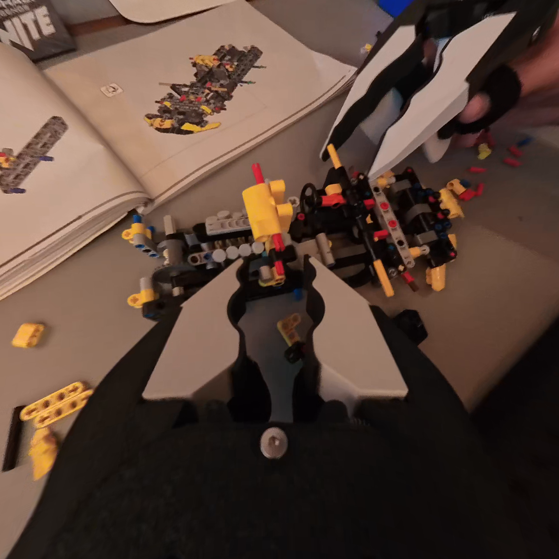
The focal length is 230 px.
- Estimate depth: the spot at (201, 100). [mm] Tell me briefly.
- About 232 mm from the camera.
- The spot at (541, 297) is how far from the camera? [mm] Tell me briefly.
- Looks like 200 mm.
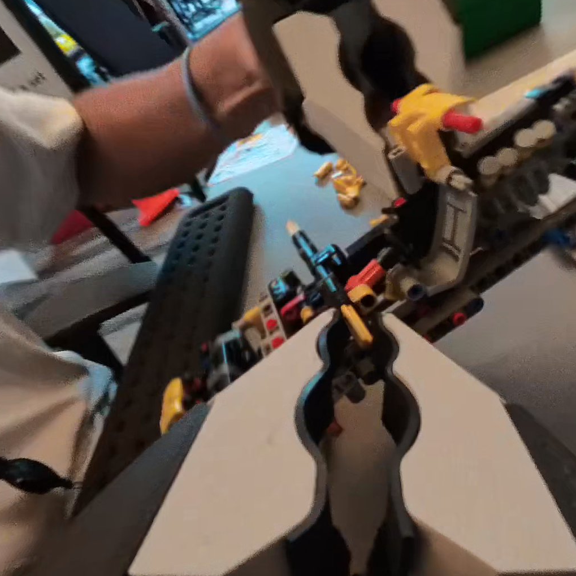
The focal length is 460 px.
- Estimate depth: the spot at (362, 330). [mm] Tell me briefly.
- About 141 mm from the camera.
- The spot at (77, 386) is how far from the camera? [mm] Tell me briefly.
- Looks like 436 mm.
